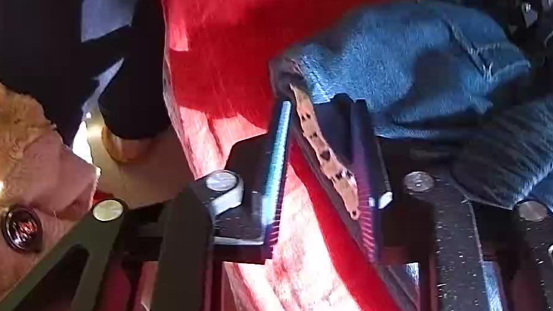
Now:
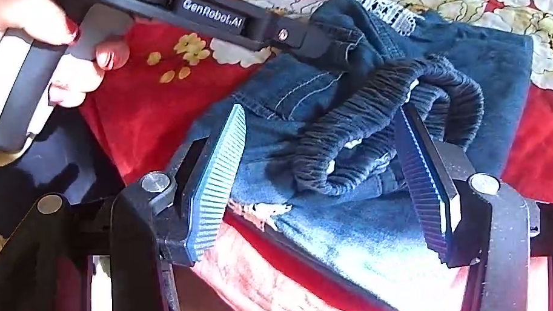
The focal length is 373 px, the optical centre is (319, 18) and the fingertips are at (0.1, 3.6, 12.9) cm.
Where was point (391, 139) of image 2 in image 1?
out of view
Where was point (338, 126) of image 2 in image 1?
[550, 134]
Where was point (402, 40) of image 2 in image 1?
out of view
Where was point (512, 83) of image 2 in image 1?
out of view
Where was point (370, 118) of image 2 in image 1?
out of view
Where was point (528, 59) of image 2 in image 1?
out of view
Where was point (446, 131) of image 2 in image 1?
out of view
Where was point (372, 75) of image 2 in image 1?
out of view
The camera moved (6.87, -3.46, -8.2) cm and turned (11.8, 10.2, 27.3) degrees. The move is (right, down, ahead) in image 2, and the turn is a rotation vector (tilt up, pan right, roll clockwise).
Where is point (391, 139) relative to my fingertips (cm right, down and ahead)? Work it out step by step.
Same point in image 1: out of view, so can't triangulate
Depth ≈ 19.3 cm
Right of the camera ≈ 3.9 cm
Down from the camera ≈ 6.6 cm
From the fingertips = (right, down, depth) − fingertips = (3.9, 6.6, 19.3) − (0.1, 3.6, 12.9) = (3.8, 3.0, 6.4) cm
Between the fingers? no
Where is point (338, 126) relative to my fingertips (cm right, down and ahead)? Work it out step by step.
Same point in image 1: (550, 134)
Lens distortion: too large to triangulate
Depth ≈ 19.1 cm
Right of the camera ≈ 1.0 cm
Down from the camera ≈ 5.7 cm
From the fingertips = (right, down, depth) − fingertips = (1.0, 5.7, 19.1) − (0.1, 3.6, 12.9) = (0.9, 2.1, 6.2) cm
Between the fingers? no
